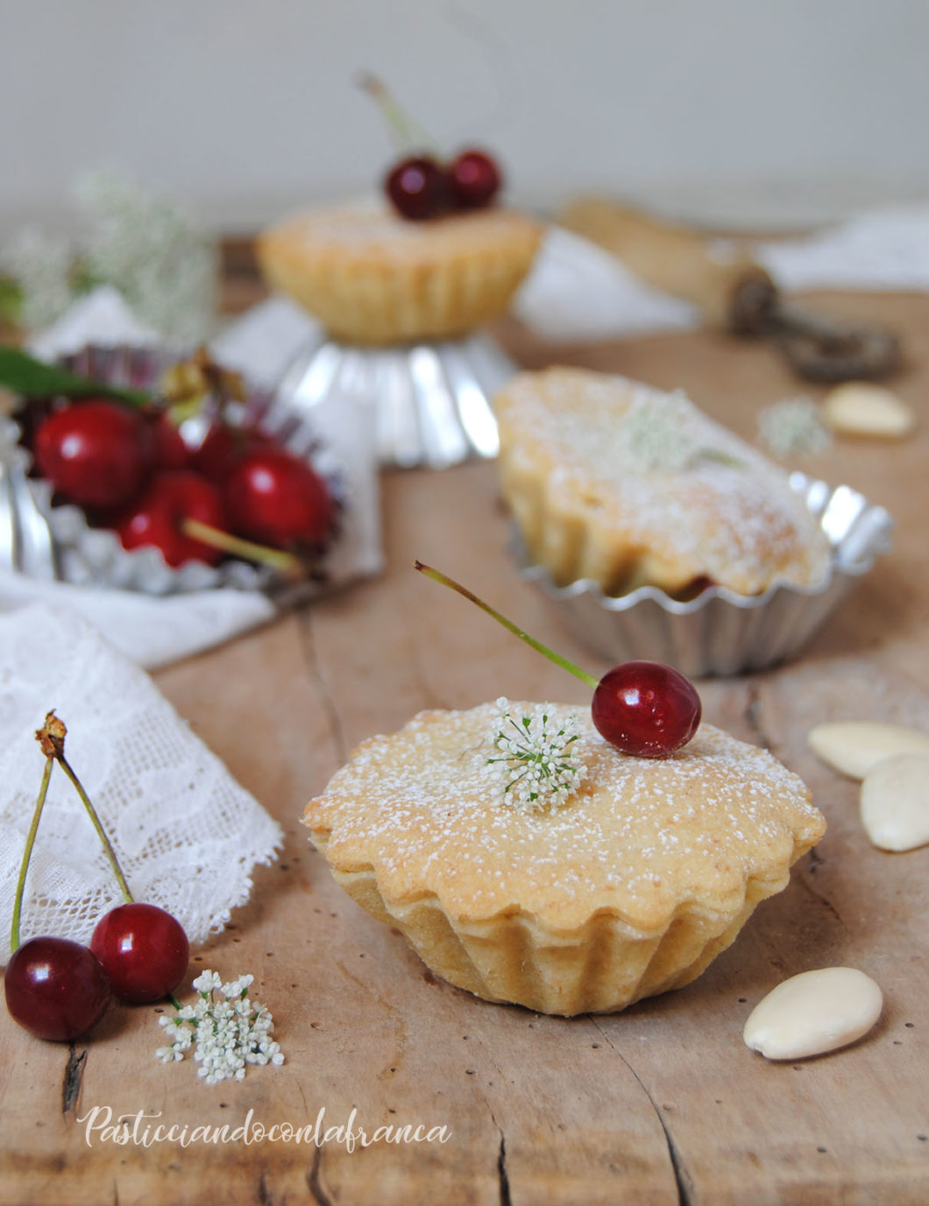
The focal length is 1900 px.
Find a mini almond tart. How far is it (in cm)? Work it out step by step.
Location: (563, 863)
Opposite edges: (314, 841), (788, 866)
Apparent size = sqrt((788 - 314)^2 + (866 - 841)^2) = 475 px
Actual size: about 8.1 cm
Depth = focal length * actual size / apparent size = 1900 * 8.1 / 475 = 32.4 cm
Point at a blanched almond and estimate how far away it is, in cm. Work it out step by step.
Location: (813, 1013)
Opposite edges: (743, 1037), (880, 990)
Apparent size = sqrt((880 - 743)^2 + (1037 - 990)^2) = 145 px
Actual size: about 2.5 cm
Depth = focal length * actual size / apparent size = 1900 * 2.5 / 145 = 32.8 cm
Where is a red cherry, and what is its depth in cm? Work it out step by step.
Location: (95, 453)
Opposite edges: (35, 439), (150, 464)
Apparent size = sqrt((150 - 35)^2 + (464 - 439)^2) = 118 px
Actual size: about 2.8 cm
Depth = focal length * actual size / apparent size = 1900 * 2.8 / 118 = 45.1 cm
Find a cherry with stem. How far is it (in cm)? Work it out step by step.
Location: (131, 923)
Opposite edges: (50, 713), (160, 997)
Apparent size = sqrt((160 - 50)^2 + (997 - 713)^2) = 305 px
Actual size: about 5.3 cm
Depth = focal length * actual size / apparent size = 1900 * 5.3 / 305 = 33.0 cm
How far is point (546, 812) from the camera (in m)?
0.328
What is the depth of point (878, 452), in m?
0.549
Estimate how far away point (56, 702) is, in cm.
38.0
